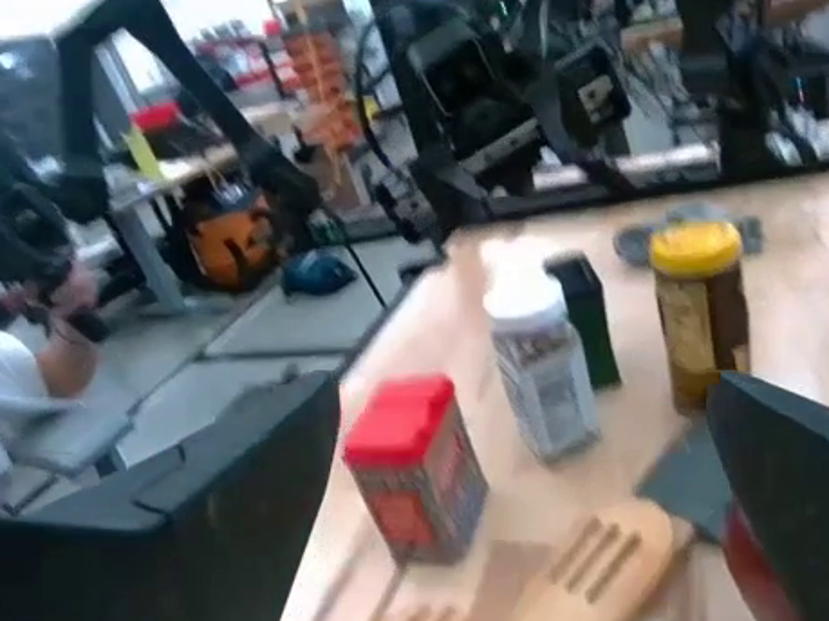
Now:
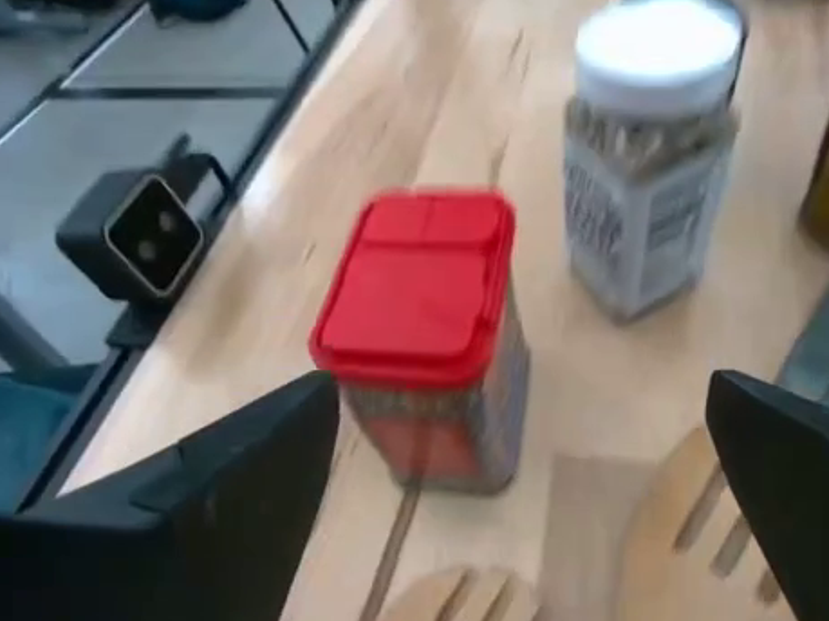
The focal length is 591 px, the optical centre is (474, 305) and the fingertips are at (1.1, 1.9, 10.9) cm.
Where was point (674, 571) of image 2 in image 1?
[547, 592]
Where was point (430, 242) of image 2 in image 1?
[402, 399]
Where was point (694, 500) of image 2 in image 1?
[567, 551]
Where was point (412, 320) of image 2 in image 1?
[389, 434]
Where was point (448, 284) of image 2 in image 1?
[409, 418]
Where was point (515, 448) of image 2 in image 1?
[468, 537]
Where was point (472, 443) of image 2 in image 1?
[425, 510]
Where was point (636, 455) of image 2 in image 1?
[543, 541]
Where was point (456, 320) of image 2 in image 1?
[411, 433]
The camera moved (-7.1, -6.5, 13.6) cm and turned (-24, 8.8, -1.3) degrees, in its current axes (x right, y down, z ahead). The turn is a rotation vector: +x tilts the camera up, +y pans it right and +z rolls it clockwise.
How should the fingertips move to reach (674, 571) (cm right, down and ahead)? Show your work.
Same point in image 1: (547, 592)
Lens distortion: small
With the camera's turn undone = (547, 592) rotated by (24, -8.8, 1.3) degrees = (449, 324)
Parallax in y = 324 - 571 = -247 px
Pixels from centre = 324 - 305 = 19 px
Depth = (focal length * move down - pixels from centre * move ahead) / parallax = (591 * (-6.5) - 19 * 13.6) / (-247) = (-3841.5 - 258.4) / (-247) = -4099.9 / (-247) = 16.6 cm
Right of the camera = (x - centre x) * depth / focal length = (674 - 474) * 16.6 / 591 = 5.6 cm
Down from the camera = (y - centre y) * depth / focal length = (571 - 305) * 16.6 / 591 = 7.5 cm
From the fingertips = (right, down, depth) - fingertips = (5.6, 7.5, 16.6) - (1.1, 1.9, 10.9) = (4.5, 5.6, 5.7) cm
Between the fingers? no
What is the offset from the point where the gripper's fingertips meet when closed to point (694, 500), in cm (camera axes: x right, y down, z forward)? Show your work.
Same point in image 1: (567, 551)
Lens distortion: small
With the camera's turn undone = (567, 551) rotated by (24, -8.8, 1.3) degrees = (468, 290)
Parallax in x = 468 - 694 = -226 px
Pixels from centre = 468 - 474 = -6 px
Depth = (focal length * move right - pixels from centre * move ahead) / parallax = (591 * (-7.1) - (-6) * 13.6) / (-226) = (-4196.1 - (-81.6)) / (-226) = -4114.5 / (-226) = 18.2 cm
Right of the camera = (x - centre x) * depth / focal length = (694 - 474) * 18.2 / 591 = 6.8 cm
Down from the camera = (y - centre y) * depth / focal length = (500 - 305) * 18.2 / 591 = 6.0 cm
From the fingertips = (right, down, depth) - fingertips = (6.8, 6.0, 18.2) - (1.1, 1.9, 10.9) = (5.7, 4.1, 7.3) cm
Between the fingers? no
